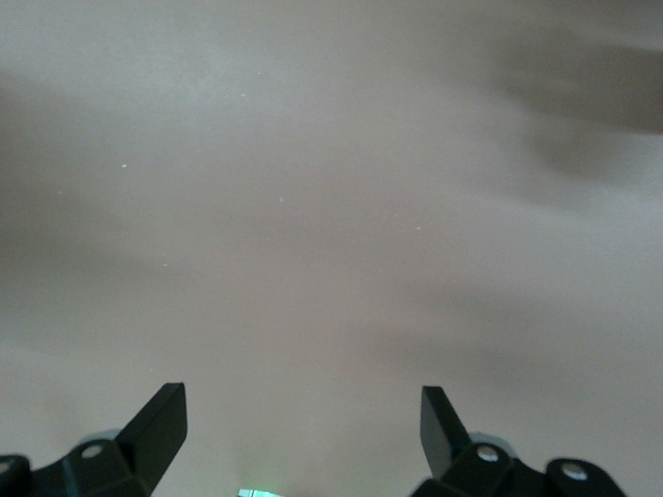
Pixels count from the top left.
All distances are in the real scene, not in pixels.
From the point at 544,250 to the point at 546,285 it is 5.1 centimeters.
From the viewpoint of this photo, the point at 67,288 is 59.0 centimeters away.
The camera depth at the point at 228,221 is 55.8 centimeters.
